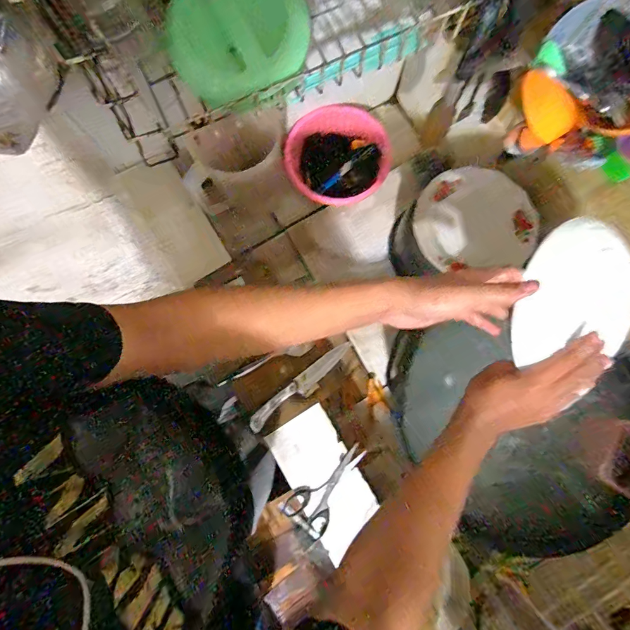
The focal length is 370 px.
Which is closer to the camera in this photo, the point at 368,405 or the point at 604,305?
the point at 604,305

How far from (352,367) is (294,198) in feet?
1.264

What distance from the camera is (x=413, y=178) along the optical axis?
2.634 ft

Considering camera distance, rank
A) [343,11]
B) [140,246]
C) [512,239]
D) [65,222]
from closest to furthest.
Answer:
[343,11], [512,239], [65,222], [140,246]

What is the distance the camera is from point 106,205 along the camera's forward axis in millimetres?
769

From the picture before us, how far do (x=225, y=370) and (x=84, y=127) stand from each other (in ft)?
1.438

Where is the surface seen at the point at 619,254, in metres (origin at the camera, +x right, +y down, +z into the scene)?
(0.342, -0.068, 0.417)

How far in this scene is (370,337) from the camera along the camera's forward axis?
0.773 metres

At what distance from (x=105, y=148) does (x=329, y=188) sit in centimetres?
44.6

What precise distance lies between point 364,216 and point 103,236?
60.1cm

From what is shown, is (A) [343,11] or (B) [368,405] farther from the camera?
(B) [368,405]

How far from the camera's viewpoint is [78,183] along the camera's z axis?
683mm

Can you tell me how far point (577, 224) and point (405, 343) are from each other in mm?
292

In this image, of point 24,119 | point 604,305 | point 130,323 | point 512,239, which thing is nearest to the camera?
point 130,323

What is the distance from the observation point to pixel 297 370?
0.612m

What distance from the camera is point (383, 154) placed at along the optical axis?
2.594 ft

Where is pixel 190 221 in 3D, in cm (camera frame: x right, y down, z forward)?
(-31.9, -24.0, 93.7)

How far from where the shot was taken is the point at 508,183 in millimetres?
620

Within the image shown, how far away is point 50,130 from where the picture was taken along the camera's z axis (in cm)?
53.8

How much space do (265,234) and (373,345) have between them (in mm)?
343

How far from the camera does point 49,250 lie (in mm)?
799

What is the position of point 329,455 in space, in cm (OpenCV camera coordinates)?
(2.3, 22.4, 61.5)

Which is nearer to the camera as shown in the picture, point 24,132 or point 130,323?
point 130,323
